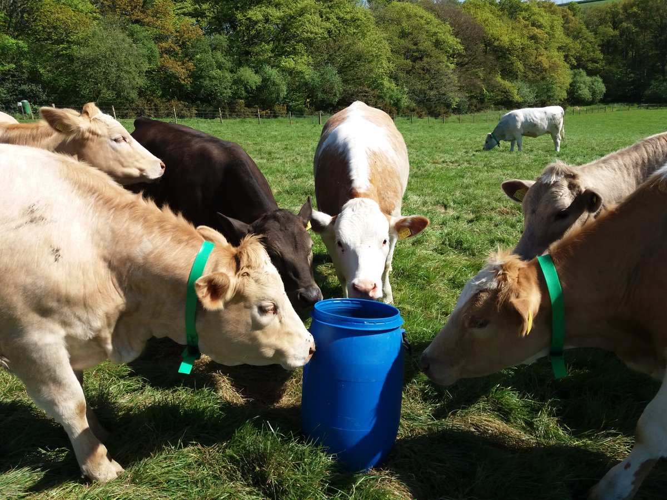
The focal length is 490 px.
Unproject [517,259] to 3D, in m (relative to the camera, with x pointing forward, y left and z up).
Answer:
(2.95, -1.10, -0.06)

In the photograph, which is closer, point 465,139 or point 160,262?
point 160,262

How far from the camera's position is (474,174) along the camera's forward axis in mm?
13406

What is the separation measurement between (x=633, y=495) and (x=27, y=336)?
3.48 metres

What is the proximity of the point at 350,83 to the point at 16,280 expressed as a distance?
57.3 m

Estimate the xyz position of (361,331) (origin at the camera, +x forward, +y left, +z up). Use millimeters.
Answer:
(2846, -159, -474)

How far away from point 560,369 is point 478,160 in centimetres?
1449

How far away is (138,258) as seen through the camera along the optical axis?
115 inches

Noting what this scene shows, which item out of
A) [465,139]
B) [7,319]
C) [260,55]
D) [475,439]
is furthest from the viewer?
[260,55]

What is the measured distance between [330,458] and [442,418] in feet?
3.15

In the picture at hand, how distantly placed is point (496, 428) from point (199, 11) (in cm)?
5900

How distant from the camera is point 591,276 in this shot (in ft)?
9.37

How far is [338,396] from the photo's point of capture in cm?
293

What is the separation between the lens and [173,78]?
1843 inches

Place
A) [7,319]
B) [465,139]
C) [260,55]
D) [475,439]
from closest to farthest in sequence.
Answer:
[7,319] < [475,439] < [465,139] < [260,55]

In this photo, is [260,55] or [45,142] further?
[260,55]

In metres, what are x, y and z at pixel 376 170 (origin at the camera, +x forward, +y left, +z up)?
(5.82, -0.50, 0.94)

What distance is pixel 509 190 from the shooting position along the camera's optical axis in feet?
18.5

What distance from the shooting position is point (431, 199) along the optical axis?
10086 millimetres

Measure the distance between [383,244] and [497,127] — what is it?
795 inches

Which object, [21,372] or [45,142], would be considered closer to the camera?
[21,372]

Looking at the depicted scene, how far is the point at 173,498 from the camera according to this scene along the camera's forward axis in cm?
269

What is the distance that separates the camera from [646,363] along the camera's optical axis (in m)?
2.93
